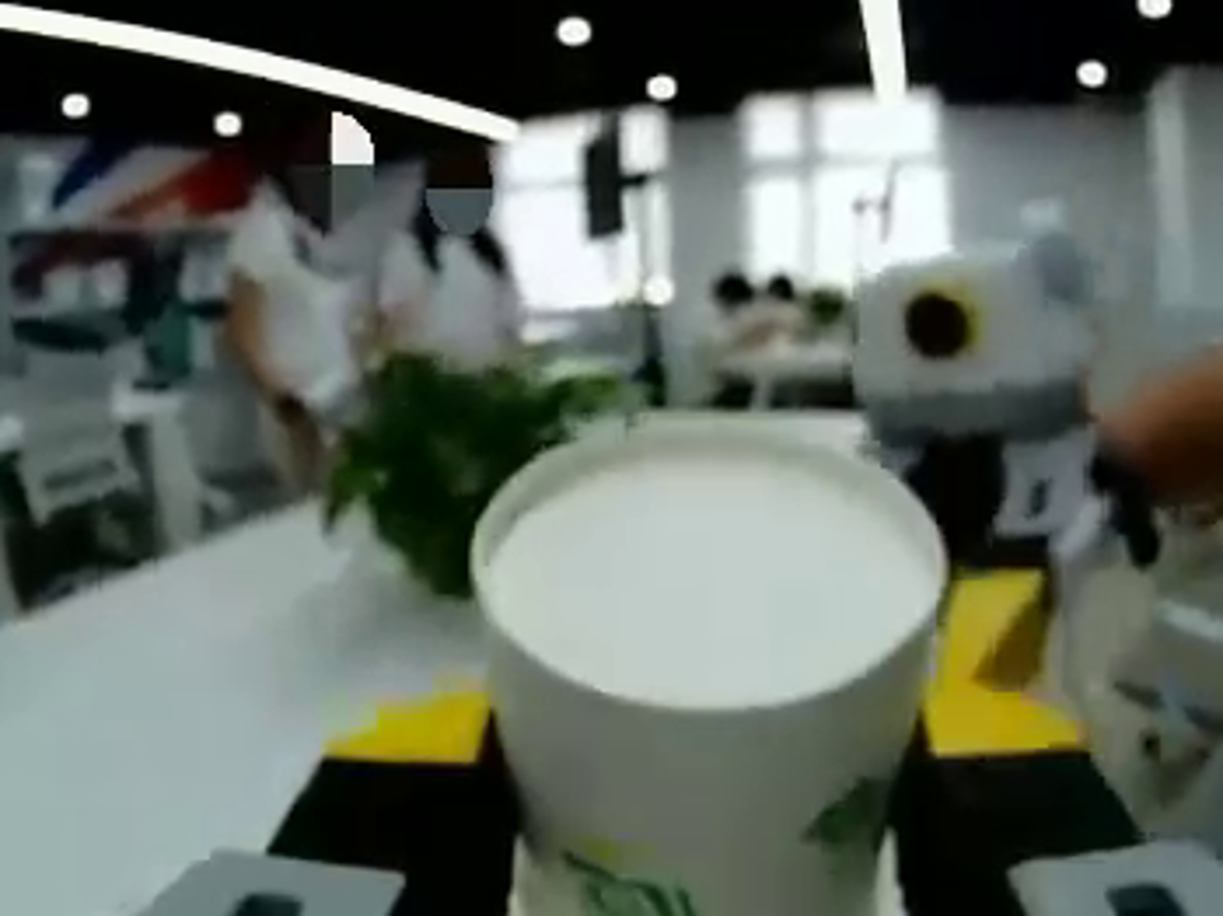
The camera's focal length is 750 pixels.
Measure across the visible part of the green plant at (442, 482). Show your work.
Actual size ~ 24.9 cm
Edges: (399, 552), (516, 365)
Size in pixels = sqrt((516 - 399)**2 + (552 - 365)**2) = 221 px
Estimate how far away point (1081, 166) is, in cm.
505.6
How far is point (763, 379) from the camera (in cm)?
358.0
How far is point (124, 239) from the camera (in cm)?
430.5
